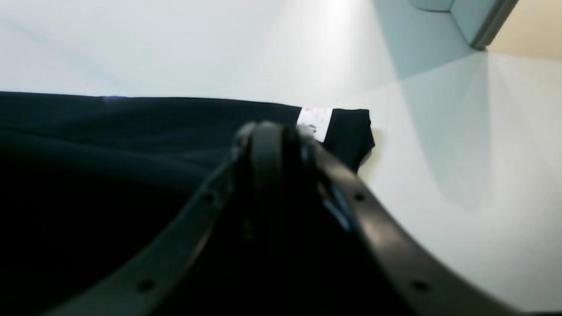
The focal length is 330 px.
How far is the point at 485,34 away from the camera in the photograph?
0.469m

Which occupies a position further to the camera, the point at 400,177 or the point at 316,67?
the point at 316,67

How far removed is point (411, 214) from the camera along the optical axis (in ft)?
0.990

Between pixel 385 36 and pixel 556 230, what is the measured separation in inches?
13.27

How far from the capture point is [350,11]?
535 mm

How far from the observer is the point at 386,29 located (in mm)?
510

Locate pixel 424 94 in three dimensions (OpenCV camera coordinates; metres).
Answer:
(0.185, -0.081, 0.417)

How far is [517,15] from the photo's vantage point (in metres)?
0.563

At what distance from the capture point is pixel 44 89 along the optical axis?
0.371 metres

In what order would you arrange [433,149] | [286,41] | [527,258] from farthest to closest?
1. [286,41]
2. [433,149]
3. [527,258]

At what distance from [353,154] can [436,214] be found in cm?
9.8

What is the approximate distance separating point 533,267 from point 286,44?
383mm

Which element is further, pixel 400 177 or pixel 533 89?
pixel 533 89

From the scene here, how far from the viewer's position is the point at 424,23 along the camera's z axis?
0.532 m

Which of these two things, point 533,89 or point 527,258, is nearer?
point 527,258

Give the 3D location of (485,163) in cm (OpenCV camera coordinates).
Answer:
(22.4, 0.6, 35.0)

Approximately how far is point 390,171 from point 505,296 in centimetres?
14.5

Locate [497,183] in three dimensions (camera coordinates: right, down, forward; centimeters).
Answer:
(22.6, 2.7, 33.3)

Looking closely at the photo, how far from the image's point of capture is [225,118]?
0.322m

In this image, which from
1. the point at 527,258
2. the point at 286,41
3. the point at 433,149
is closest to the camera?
the point at 527,258

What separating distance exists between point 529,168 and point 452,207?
11.9 cm

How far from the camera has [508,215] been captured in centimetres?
30.9

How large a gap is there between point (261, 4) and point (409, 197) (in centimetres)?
38.6
